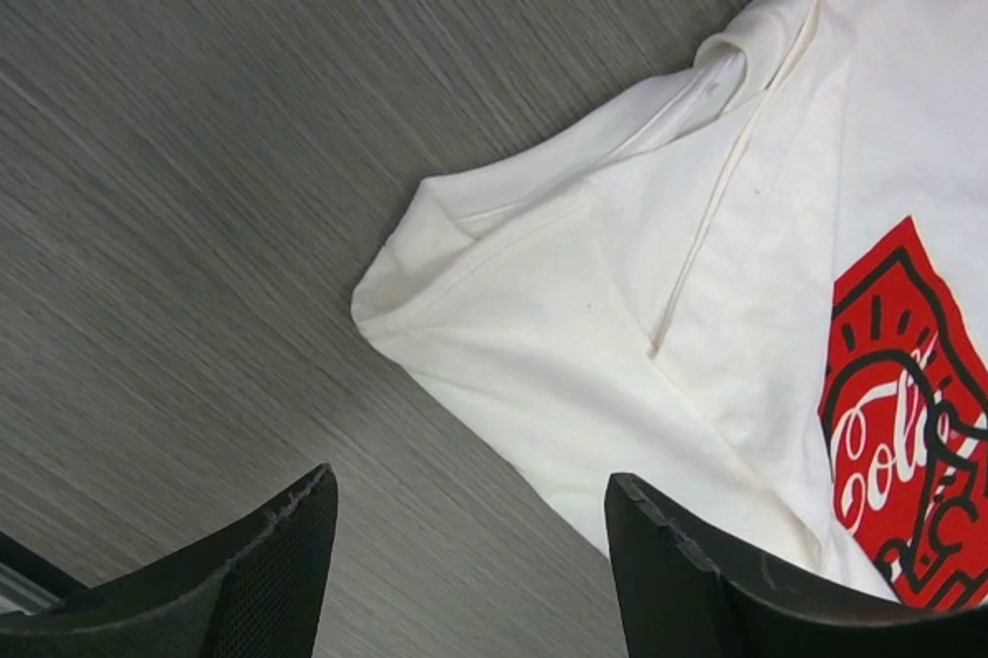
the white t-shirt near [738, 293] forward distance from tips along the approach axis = 16.6 cm
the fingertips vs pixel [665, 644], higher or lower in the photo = higher
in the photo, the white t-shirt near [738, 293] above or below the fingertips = above
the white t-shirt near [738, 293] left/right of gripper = right
